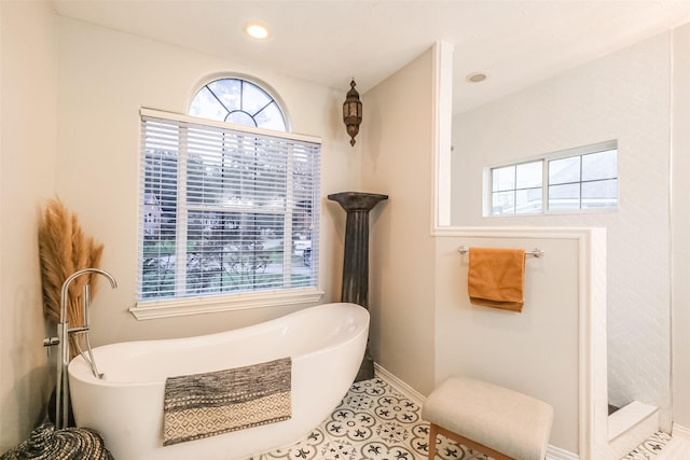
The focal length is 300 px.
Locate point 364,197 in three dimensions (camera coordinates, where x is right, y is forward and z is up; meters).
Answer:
(0.16, 2.43, 0.26)

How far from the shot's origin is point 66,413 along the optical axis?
146 cm

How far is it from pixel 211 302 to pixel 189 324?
0.73 feet

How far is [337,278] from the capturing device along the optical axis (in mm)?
2840

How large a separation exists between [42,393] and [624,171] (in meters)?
3.93

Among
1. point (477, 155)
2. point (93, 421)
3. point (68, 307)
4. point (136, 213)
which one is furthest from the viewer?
point (477, 155)

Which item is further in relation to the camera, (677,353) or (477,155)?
(477,155)

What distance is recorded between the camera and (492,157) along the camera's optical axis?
3.08 metres

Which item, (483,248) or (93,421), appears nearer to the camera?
(93,421)

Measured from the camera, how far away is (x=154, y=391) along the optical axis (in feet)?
4.39

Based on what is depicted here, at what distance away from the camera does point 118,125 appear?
2012 millimetres

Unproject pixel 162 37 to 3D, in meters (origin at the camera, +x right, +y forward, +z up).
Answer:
(-1.28, 2.10, 1.35)

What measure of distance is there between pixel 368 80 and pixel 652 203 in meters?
2.26

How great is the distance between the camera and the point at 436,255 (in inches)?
83.0

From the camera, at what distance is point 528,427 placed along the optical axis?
1315mm

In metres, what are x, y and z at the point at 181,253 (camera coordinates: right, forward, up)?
(-1.22, 2.23, -0.18)

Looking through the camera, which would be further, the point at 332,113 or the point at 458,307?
the point at 332,113

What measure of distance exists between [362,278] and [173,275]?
1459 mm

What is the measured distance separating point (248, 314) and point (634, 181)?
9.83 ft

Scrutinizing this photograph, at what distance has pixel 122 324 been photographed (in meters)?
2.04

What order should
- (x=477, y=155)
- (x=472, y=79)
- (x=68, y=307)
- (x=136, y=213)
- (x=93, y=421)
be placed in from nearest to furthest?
1. (x=93, y=421)
2. (x=68, y=307)
3. (x=136, y=213)
4. (x=472, y=79)
5. (x=477, y=155)

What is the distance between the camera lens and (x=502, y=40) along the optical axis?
2.06 m

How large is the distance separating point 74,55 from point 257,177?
1.33m
